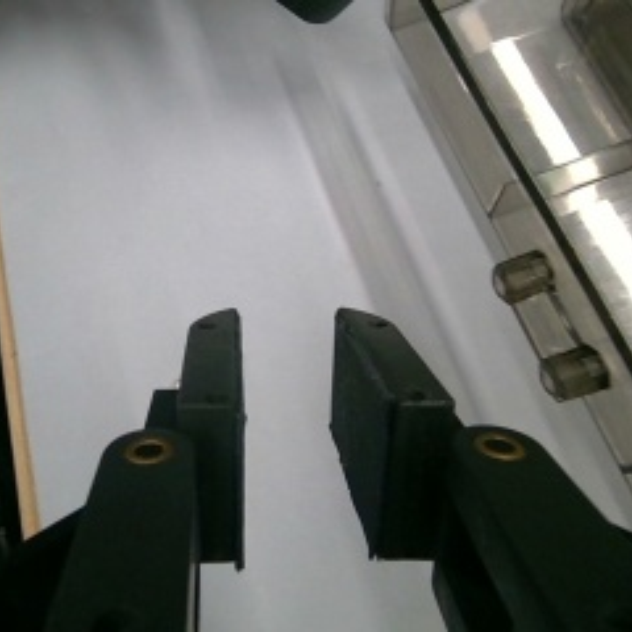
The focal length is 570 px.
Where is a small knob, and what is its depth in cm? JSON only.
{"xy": [525, 272], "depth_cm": 13.3}
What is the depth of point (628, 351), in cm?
11.6
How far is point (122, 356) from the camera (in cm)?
19.1
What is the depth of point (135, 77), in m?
0.229
